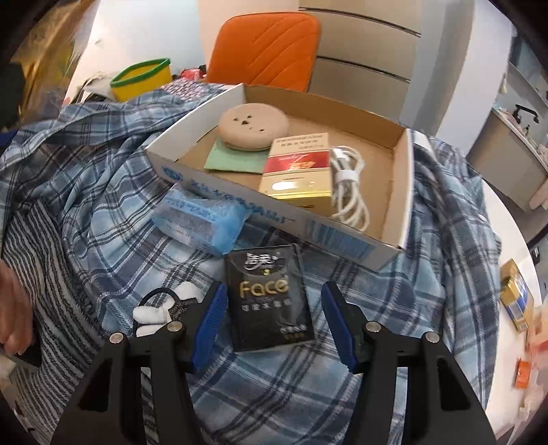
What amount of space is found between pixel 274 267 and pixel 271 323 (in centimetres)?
3.5

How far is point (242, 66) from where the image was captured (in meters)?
0.410

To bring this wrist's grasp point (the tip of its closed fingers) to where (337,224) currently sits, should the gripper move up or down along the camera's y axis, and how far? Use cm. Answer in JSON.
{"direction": "up", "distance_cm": 4.0}

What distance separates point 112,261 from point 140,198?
0.075m

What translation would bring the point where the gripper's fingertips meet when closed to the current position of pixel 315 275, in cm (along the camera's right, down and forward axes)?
(2.8, -0.5, 1.6)

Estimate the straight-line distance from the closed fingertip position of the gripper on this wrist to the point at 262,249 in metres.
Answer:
0.026

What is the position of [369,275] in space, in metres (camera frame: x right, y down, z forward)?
(0.069, 0.033, 0.139)

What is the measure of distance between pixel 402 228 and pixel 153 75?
46.8 cm

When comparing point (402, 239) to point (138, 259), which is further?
point (138, 259)

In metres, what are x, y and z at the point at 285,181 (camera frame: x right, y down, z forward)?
(0.009, -0.037, 0.156)

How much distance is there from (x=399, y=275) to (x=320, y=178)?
0.311 feet

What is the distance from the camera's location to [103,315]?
0.359 ft

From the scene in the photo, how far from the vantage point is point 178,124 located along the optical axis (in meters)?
0.198

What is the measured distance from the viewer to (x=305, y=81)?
335mm

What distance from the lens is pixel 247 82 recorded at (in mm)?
433

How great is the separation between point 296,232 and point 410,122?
158.0 centimetres

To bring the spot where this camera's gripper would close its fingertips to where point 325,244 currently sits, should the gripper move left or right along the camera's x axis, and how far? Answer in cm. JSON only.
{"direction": "right", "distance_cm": 3.6}

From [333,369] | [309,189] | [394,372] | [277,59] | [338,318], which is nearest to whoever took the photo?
[394,372]

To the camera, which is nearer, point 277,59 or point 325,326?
point 325,326

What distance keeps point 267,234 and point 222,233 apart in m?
0.039

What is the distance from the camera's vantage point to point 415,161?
20.4 cm

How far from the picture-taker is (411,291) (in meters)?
0.125

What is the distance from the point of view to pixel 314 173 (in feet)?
0.502

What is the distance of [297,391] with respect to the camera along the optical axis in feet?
0.335

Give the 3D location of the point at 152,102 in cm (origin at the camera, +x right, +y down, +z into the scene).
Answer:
(-20.9, -22.1, 26.9)

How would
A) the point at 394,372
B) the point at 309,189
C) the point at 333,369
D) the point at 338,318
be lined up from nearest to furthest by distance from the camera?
1. the point at 394,372
2. the point at 338,318
3. the point at 333,369
4. the point at 309,189

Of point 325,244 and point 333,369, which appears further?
point 325,244
